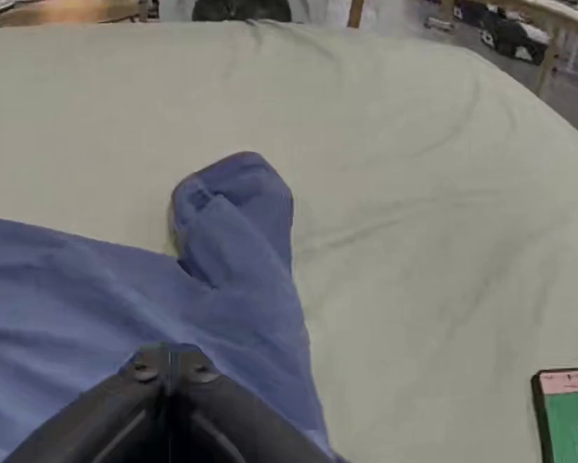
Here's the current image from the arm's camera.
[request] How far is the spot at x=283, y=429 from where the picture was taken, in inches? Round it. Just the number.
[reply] 4
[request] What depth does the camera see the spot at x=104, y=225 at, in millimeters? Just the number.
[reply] 314
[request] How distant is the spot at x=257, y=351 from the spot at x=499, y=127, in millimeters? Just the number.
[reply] 586
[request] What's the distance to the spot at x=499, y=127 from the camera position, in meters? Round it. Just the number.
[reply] 0.61
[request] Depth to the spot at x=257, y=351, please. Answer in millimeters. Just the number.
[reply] 222
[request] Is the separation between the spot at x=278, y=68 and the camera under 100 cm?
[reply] yep
